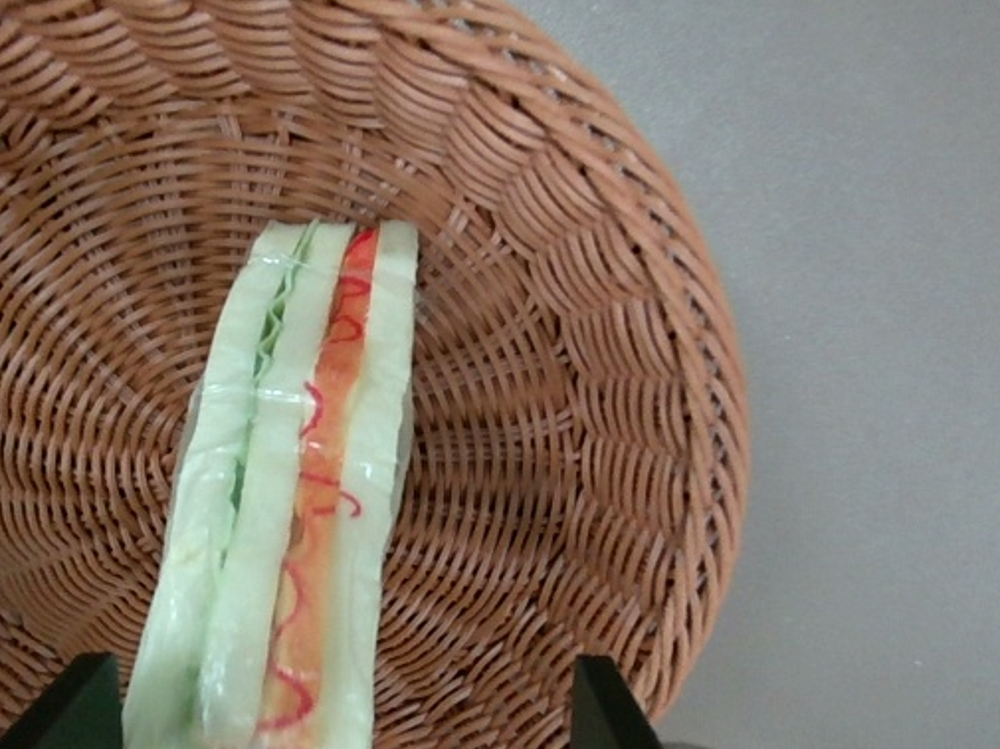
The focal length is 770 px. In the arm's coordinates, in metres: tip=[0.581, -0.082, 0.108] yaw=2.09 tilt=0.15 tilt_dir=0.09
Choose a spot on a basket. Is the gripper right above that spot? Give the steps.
Basket: pixel (602, 329)
Going straight down, the gripper lands at: (352, 666)
Gap right in the image: about 0.064 m
Gap up in the image: about 0.057 m
Image right, in the arm's axes = (cos(yaw), sin(yaw)) = (cos(2.09), sin(2.09)) = (-0.496, 0.868)
Image up, in the arm's axes = (-sin(yaw), cos(yaw)) = (-0.868, -0.496)
Move = gap right * image right + gap up * image up = 0.064 * (-0.496, 0.868) + 0.057 * (-0.868, -0.496) = (-0.081, 0.027) m
Target = tip + move = (0.581, -0.082) + (-0.081, 0.027) = (0.500, -0.055) m
Length of the move = sqrt((-0.081)^2 + 0.027^2) = 0.085 m
Lined up (within 0.02 m)? 0.085 >= 0.02, so no
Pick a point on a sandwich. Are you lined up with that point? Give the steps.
Sandwich: pixel (288, 549)
Going straight down, the gripper lands at: (352, 666)
Gap right in the image: about -0.014 m
Gap up in the image: about 0.023 m
Image right, in the arm's axes = (cos(yaw), sin(yaw)) = (cos(2.09), sin(2.09)) = (-0.496, 0.868)
Image up, in the arm's axes = (-sin(yaw), cos(yaw)) = (-0.868, -0.496)
Move = gap right * image right + gap up * image up = -0.014 * (-0.496, 0.868) + 0.023 * (-0.868, -0.496) = (-0.013, -0.024) m
Target = tip + move = (0.581, -0.082) + (-0.013, -0.024) = (0.568, -0.106) m
Length of the move = sqrt((-0.013)^2 + (-0.024)^2) = 0.027 m
Lined up (within 0.02 m)? 0.027 >= 0.02, so no
